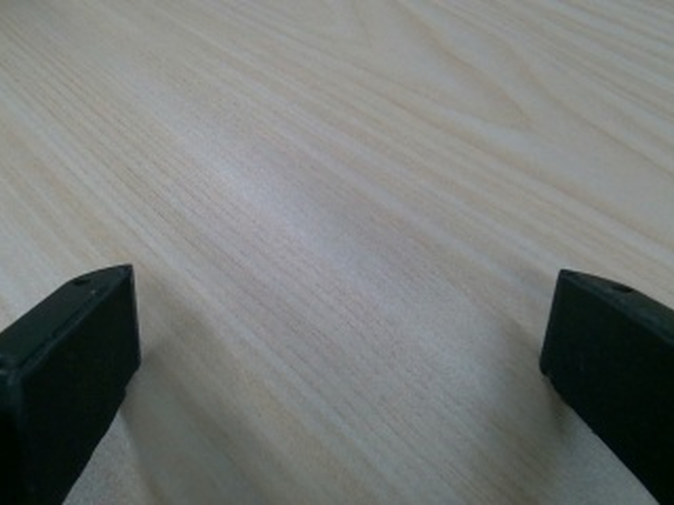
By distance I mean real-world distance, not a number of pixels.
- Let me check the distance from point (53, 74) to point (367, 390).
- 5.2 in
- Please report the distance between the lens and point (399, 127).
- 5.3 in
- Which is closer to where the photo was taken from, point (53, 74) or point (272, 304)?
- Point (272, 304)
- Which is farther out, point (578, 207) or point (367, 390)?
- Point (578, 207)
